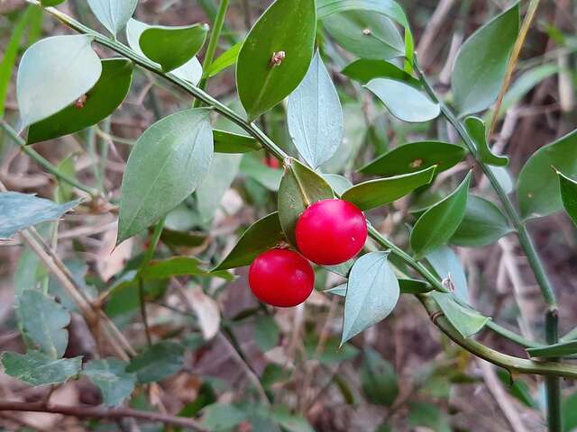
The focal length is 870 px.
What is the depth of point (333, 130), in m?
0.158
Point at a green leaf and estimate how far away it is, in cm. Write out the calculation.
Pixel: (164, 169)
Edges: (119, 241), (204, 108)
Size in pixels = √((204 - 119)² + (241 - 108)²) = 158 px
Physical size ≈ 2.6 cm
Depth = focal length · physical size / size in pixels = 870 · 2.6 / 158 = 14.3 cm
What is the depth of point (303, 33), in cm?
14.3
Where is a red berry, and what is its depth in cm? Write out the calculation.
Pixel: (331, 231)
Edges: (297, 242), (366, 221)
Size in pixels = √((366 - 297)² + (242 - 221)²) = 72 px
Physical size ≈ 1.2 cm
Depth = focal length · physical size / size in pixels = 870 · 1.2 / 72 = 14.5 cm
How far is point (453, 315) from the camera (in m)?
0.158
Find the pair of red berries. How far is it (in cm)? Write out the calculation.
Pixel: (314, 244)
Edges: (257, 297), (358, 209)
Size in pixels = √((358 - 257)² + (297 - 209)²) = 134 px
Physical size ≈ 2.2 cm
Depth = focal length · physical size / size in pixels = 870 · 2.2 / 134 = 14.3 cm
